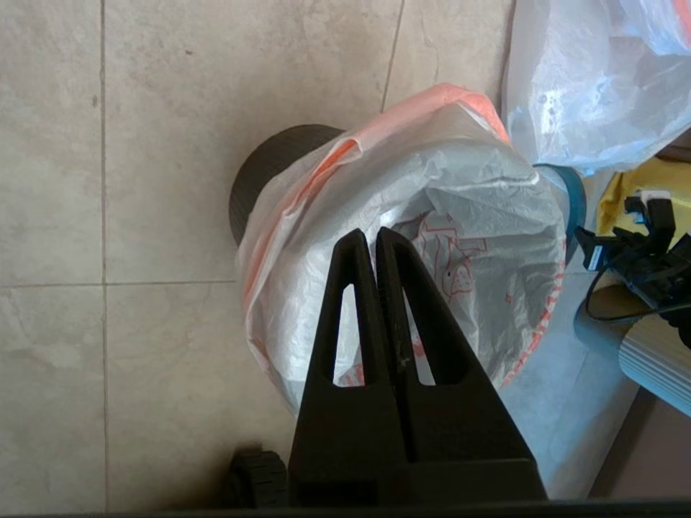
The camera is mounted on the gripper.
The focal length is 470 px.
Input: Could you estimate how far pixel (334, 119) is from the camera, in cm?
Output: about 54.6 cm
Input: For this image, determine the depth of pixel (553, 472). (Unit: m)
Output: about 1.126 m
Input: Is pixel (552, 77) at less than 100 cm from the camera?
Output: yes
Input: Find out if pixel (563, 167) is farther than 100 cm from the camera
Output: no
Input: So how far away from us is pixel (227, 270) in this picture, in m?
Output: about 0.563 m
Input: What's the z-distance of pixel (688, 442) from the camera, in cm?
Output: about 104.9 cm
